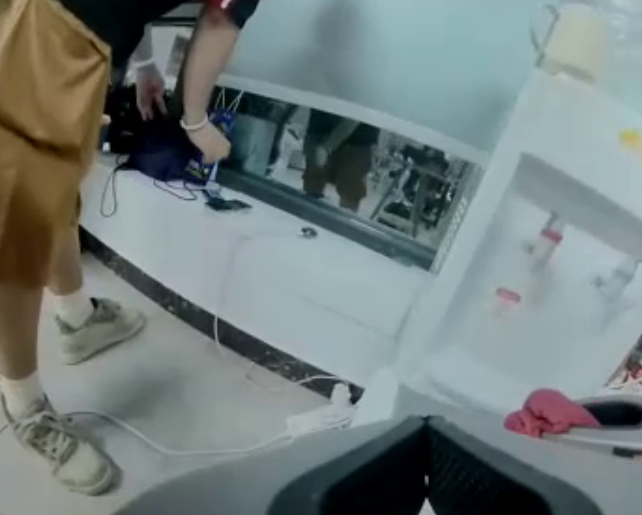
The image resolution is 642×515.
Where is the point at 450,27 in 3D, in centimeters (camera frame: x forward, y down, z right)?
(71.6, -76.1, 35.0)

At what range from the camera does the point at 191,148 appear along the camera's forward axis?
102.5cm

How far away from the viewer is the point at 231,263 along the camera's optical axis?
32.07 inches

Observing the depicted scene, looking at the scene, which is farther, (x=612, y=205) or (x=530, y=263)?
(x=530, y=263)

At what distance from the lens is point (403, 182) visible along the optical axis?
0.934 m

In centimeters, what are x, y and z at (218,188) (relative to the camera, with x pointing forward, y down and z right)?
(107.4, -25.2, -38.3)

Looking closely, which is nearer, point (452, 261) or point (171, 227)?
point (452, 261)

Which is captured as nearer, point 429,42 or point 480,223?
point 480,223

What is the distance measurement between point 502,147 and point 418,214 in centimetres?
70.4

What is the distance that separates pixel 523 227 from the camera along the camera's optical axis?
0.917 ft

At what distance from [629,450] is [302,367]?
774 millimetres

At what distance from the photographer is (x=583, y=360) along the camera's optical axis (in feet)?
0.872

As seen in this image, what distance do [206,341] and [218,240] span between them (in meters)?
0.333

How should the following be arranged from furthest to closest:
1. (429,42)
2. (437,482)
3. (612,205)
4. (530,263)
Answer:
(429,42) > (530,263) > (612,205) > (437,482)

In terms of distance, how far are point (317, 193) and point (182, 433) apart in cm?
87.0

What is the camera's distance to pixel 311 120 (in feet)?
3.434

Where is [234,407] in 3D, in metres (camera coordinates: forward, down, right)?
(0.720, 0.386, -0.247)

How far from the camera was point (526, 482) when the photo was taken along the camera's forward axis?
4.4 centimetres

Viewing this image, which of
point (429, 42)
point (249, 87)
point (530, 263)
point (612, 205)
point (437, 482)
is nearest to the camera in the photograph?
point (437, 482)

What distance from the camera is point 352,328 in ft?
2.305

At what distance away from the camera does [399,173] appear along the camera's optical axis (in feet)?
3.059

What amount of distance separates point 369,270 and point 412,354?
43.1 cm

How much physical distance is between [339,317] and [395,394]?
0.358 metres
